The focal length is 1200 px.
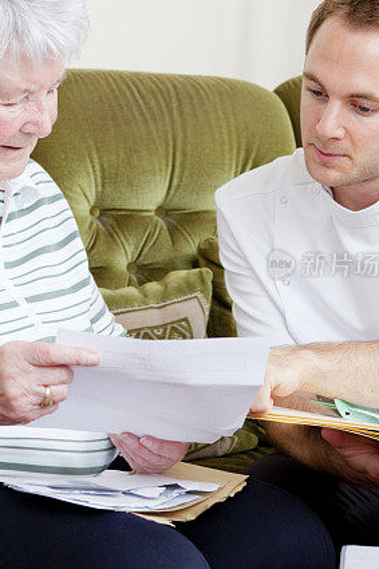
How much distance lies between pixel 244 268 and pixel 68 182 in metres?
0.40

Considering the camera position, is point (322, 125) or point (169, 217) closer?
point (322, 125)

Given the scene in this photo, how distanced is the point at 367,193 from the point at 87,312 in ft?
1.51

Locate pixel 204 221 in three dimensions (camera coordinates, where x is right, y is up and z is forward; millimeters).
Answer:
(27, 115, 2208)

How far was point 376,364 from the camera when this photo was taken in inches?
60.7

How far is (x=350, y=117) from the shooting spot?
1.66 meters

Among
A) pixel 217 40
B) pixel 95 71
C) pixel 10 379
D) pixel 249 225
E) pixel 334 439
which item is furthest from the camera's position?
pixel 217 40

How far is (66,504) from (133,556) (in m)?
0.11

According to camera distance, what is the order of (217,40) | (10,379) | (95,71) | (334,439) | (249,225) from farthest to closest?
(217,40) → (95,71) → (249,225) → (334,439) → (10,379)

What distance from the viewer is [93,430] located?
1242 mm

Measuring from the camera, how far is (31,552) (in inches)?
47.0

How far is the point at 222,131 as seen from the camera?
7.37 ft

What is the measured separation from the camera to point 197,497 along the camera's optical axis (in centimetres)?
139

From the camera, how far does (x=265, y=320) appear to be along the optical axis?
5.83 feet

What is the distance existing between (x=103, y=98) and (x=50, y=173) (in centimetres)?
19

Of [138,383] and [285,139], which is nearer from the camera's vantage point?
[138,383]

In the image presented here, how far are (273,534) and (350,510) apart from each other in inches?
10.1

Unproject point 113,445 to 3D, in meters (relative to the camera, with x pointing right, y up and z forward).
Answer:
(-0.10, -0.20, 1.52)

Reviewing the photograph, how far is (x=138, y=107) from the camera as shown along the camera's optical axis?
7.09 ft

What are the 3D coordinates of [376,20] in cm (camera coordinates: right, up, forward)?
(26, 36, 166)

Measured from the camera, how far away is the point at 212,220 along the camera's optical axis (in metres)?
2.22

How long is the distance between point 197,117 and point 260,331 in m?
0.59

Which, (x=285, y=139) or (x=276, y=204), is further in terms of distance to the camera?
(x=285, y=139)
